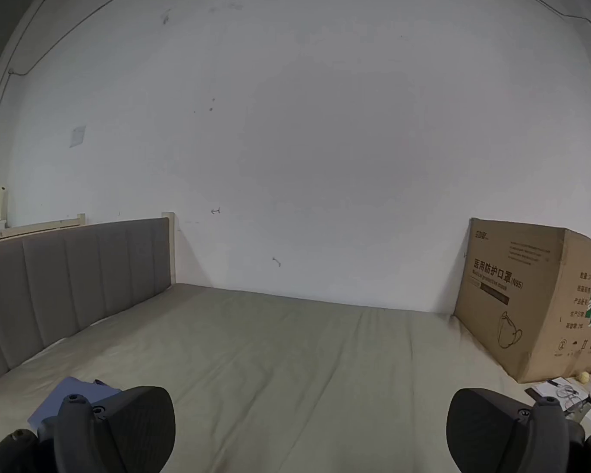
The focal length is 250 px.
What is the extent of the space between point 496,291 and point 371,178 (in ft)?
2.382

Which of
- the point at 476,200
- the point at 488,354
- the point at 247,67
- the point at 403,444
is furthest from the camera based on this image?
the point at 247,67

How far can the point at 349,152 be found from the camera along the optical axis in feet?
3.546

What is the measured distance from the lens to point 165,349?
2.001 ft

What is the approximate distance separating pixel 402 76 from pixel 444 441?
1427 mm

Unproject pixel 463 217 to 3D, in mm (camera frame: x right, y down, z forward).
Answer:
(812, -118, 1009)

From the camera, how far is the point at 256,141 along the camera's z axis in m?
1.147

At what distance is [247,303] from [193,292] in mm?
310

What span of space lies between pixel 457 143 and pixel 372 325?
37.88 inches

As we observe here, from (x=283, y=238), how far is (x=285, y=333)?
0.496m

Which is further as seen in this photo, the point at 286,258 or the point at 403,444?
the point at 286,258

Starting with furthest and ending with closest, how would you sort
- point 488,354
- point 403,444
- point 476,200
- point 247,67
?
1. point 247,67
2. point 476,200
3. point 488,354
4. point 403,444

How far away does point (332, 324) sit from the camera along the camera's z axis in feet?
2.900

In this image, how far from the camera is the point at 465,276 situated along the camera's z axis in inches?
39.17

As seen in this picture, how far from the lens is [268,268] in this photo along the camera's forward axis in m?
1.190

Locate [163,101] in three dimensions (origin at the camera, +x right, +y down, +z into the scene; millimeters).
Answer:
(-792, -834, 1213)

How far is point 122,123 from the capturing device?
1.269 metres

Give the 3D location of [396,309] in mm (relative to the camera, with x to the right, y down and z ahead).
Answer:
(496, 350, 1098)

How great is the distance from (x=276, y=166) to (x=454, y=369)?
1093 mm

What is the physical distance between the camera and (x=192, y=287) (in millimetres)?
1206

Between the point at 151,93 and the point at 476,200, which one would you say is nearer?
the point at 476,200

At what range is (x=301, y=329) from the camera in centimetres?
82.8

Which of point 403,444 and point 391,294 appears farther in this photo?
point 391,294
